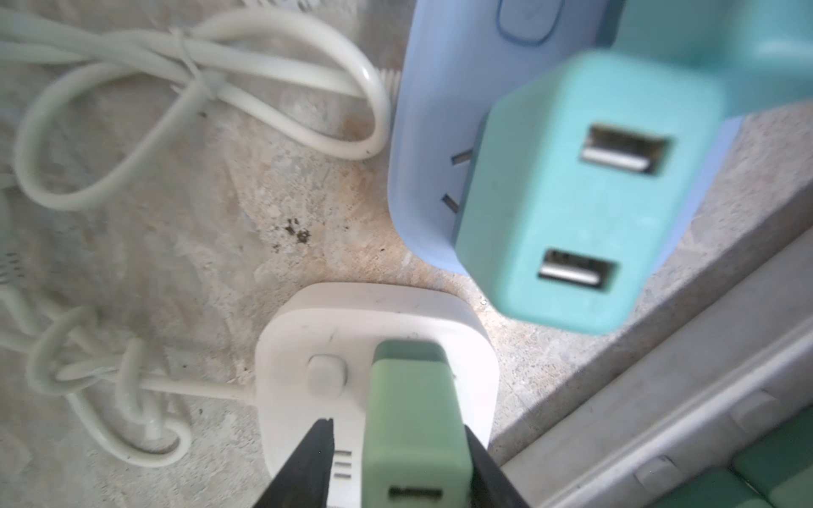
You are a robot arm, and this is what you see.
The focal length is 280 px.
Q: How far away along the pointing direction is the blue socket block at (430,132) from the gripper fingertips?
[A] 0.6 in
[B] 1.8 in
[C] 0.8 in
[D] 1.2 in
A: [D]
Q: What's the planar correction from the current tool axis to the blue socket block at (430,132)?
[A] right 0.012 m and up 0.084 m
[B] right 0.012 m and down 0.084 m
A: [A]
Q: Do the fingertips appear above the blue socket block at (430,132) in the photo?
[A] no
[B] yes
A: [A]
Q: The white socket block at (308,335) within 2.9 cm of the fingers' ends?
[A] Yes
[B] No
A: [B]
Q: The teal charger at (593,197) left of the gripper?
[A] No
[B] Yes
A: [A]
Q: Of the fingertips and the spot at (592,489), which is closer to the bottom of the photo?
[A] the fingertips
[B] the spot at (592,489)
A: [B]
